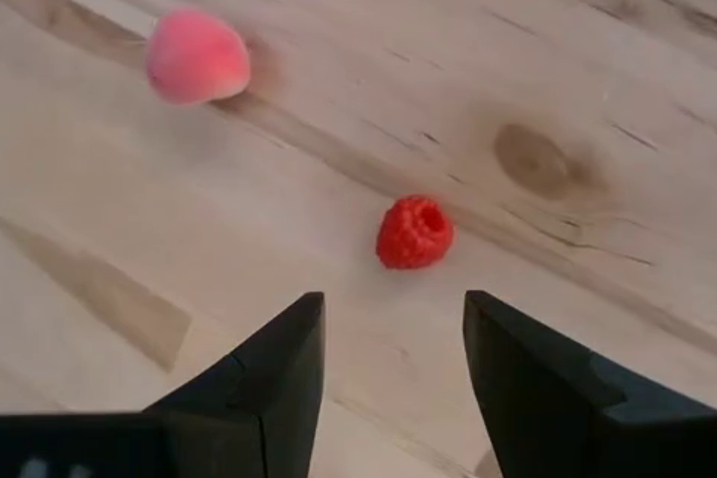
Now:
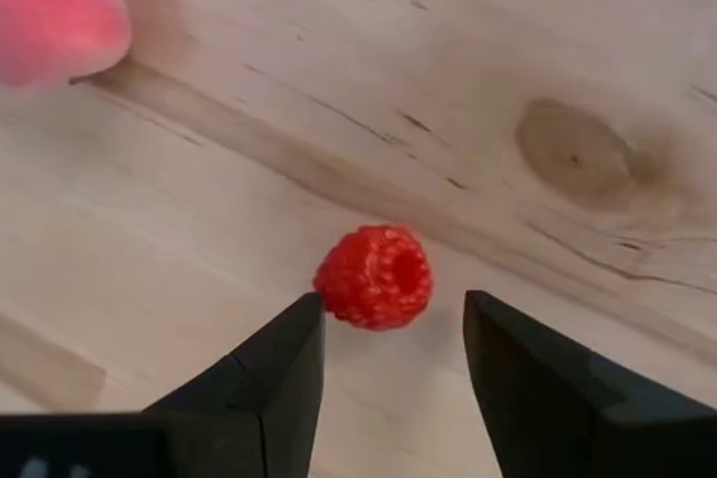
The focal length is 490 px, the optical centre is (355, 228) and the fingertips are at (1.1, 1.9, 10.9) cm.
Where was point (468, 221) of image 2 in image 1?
[463, 204]
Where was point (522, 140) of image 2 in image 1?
[498, 150]
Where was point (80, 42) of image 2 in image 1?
[224, 78]
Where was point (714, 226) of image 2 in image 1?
[624, 210]
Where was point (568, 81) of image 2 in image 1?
[527, 114]
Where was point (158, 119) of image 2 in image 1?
[259, 131]
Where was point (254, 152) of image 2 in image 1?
[321, 154]
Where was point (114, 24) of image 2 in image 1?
[242, 68]
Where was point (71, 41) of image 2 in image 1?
[220, 76]
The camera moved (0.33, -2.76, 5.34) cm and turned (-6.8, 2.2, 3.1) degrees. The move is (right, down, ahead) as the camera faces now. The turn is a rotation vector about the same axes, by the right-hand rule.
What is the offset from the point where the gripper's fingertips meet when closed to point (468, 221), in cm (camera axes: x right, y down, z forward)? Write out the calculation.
Same point in image 1: (463, 204)
Lens distortion: small
Corrected for the turn = (463, 204) rotated by (6.8, -2.2, -3.1) degrees = (442, 140)
Parallax in y = 140 - 221 = -81 px
Pixels from centre = 140 - 228 = -88 px
Depth = (focal length * move down - pixels from centre * move ahead) / parallax = (490 * (-2.76) - (-88) * 5.34) / (-81) = (-1352.4 - (-469.92)) / (-81) = -882.48 / (-81) = 10.9 cm
Right of the camera = (x - centre x) * depth / focal length = (468 - 355) * 10.9 / 490 = 2.5 cm
Down from the camera = (y - centre y) * depth / focal length = (221 - 228) * 10.9 / 490 = -0.2 cm
From the fingertips = (right, down, depth) - fingertips = (2.5, -0.2, 10.9) - (1.1, 1.9, 10.9) = (1.4, -2.1, 0.0) cm
Between the fingers? no
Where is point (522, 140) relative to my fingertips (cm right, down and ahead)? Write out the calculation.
Same point in image 1: (498, 150)
Lens distortion: small
Corrected for the turn = (498, 150) rotated by (6.8, -2.2, -3.1) degrees = (475, 83)
Parallax in y = 83 - 140 = -57 px
Pixels from centre = 83 - 228 = -145 px
Depth = (focal length * move down - pixels from centre * move ahead) / parallax = (490 * (-2.76) - (-145) * 5.34) / (-57) = (-1352.4 - (-774.3)) / (-57) = -578.1 / (-57) = 10.1 cm
Right of the camera = (x - centre x) * depth / focal length = (522 - 355) * 10.1 / 490 = 3.4 cm
Down from the camera = (y - centre y) * depth / focal length = (140 - 228) * 10.1 / 490 = -1.8 cm
From the fingertips = (right, down, depth) - fingertips = (3.4, -1.8, 10.1) - (1.1, 1.9, 10.9) = (2.3, -3.7, -0.8) cm
Between the fingers? no
